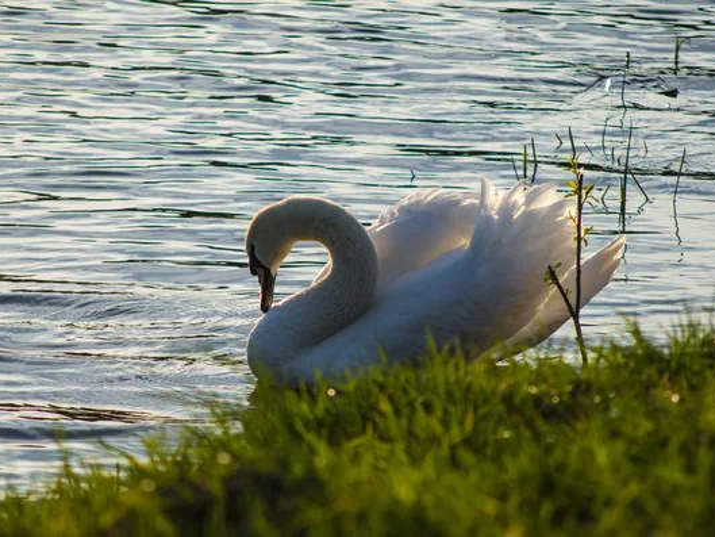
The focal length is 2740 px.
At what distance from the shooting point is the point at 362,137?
81.8 ft

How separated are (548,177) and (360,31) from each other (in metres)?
12.3

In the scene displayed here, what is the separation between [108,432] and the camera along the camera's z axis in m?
12.9

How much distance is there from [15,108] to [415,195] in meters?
11.6

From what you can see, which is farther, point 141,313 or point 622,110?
point 622,110

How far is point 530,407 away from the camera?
8.96 meters

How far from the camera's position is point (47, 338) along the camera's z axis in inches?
620

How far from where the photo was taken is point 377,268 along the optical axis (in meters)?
14.6

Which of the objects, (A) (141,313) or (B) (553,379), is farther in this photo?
(A) (141,313)

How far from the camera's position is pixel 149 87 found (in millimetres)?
28346

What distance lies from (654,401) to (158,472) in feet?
5.25

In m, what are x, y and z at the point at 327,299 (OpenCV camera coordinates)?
(-0.16, 0.17, 14.59)

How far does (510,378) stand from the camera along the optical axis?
9.61 m

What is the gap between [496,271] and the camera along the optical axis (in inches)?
545

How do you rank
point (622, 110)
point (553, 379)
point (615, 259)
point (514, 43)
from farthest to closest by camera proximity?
point (514, 43), point (622, 110), point (615, 259), point (553, 379)

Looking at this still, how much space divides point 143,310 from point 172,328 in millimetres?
564

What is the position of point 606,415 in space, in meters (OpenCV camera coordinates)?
(0.79, 0.47, 8.67)

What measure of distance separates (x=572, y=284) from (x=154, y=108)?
1256 centimetres

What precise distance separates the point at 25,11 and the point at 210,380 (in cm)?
2128

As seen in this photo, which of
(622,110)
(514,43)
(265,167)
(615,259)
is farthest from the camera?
(514,43)

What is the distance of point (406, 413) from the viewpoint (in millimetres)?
8978

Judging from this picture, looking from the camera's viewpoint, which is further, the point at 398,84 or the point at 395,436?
the point at 398,84

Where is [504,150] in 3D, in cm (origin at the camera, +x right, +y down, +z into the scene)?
(128, -102, 2376)
